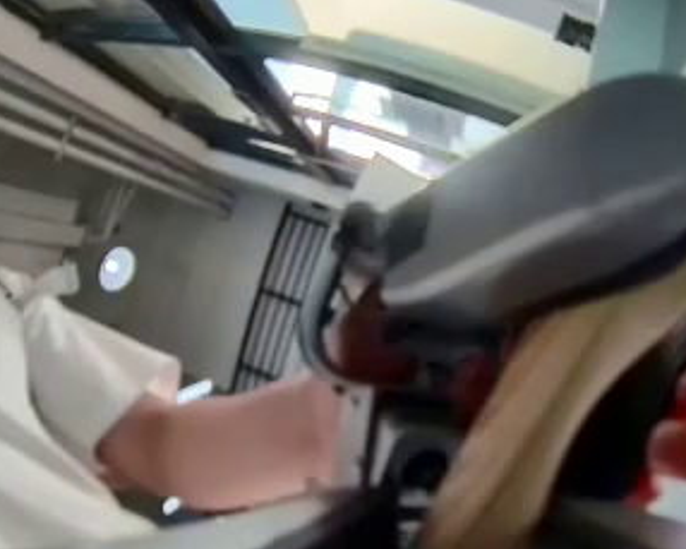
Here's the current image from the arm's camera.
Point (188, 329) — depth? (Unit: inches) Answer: 232.5 inches
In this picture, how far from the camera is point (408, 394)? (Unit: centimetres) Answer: 13.2 centimetres
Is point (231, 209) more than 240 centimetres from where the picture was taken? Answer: yes
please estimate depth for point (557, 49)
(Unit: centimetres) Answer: 96.0 centimetres
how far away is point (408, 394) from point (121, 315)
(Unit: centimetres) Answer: 717.2 centimetres
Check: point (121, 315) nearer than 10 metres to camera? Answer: yes
